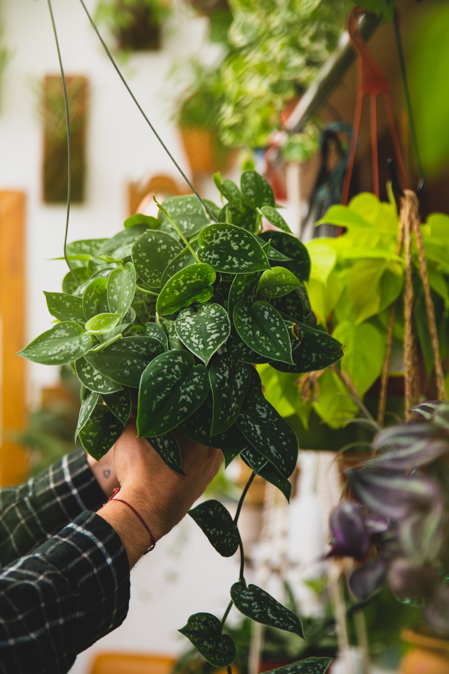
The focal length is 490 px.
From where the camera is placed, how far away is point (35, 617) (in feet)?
1.47

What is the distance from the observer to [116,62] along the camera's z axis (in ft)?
8.17

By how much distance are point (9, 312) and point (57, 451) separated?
29.6 inches

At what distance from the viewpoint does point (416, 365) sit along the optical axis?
665mm

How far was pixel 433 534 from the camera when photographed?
26 centimetres

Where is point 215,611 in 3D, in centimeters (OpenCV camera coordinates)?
(-4, 120, 214)

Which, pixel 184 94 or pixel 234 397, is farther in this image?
pixel 184 94

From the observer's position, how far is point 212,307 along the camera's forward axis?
0.46m

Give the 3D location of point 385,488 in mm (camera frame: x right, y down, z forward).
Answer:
(91, 86, 277)

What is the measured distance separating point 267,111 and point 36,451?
1.64 meters

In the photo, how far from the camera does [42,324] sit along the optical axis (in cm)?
236

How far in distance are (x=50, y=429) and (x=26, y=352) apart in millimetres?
1720

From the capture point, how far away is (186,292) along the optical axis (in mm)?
475

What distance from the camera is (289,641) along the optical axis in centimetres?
137

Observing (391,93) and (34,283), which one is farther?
(34,283)

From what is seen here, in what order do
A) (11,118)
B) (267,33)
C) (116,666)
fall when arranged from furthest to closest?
(11,118)
(116,666)
(267,33)

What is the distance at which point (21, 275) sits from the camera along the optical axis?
232 cm

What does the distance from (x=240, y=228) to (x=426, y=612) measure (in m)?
0.34

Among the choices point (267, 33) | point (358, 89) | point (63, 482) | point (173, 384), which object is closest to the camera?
point (173, 384)

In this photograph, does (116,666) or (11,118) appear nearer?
(116,666)

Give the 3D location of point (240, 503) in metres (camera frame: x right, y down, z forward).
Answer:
(0.02, 0.17, 0.50)

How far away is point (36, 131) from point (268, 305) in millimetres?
2359

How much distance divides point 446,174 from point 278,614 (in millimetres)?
1024
